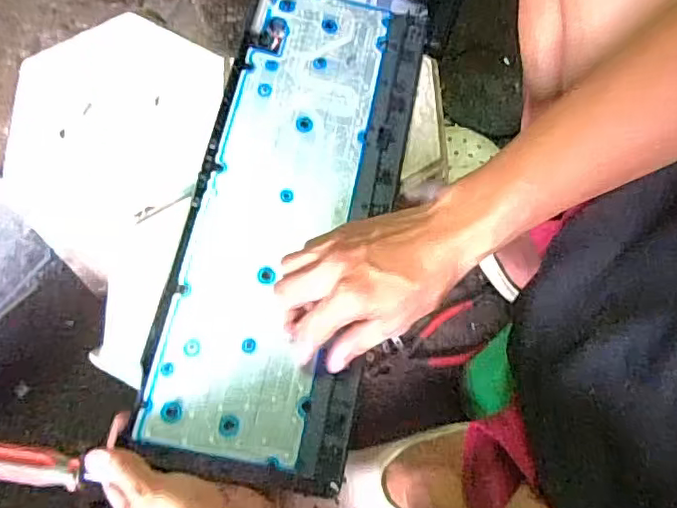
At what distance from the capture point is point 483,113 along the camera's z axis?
0.802 metres

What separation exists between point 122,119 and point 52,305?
0.317m

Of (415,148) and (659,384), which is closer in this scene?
(659,384)

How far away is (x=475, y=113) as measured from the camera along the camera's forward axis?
801 mm

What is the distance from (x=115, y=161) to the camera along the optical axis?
0.503 metres

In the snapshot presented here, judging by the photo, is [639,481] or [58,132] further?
[58,132]

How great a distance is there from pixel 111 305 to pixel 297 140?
8.34 inches

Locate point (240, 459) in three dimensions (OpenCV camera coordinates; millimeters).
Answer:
(-73, 152, 431)

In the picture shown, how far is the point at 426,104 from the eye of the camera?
53.5 centimetres

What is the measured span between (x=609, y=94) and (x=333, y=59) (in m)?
0.267

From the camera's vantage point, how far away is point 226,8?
2.702 feet

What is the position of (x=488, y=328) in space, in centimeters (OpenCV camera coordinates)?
(19.0, 9.4, 72.6)

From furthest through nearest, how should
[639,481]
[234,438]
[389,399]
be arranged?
[389,399], [234,438], [639,481]

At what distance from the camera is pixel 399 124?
522 mm

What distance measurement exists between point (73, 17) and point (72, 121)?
39.7 centimetres

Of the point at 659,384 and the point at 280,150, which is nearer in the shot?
the point at 659,384

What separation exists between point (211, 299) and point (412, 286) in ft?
0.554

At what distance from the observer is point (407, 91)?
534 millimetres

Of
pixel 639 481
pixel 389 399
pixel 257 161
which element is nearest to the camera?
pixel 639 481

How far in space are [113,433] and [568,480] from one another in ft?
1.066

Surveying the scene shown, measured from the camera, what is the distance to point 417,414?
681 mm

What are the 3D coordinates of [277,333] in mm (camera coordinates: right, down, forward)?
(-49, 63, 460)

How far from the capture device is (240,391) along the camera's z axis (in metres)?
0.447
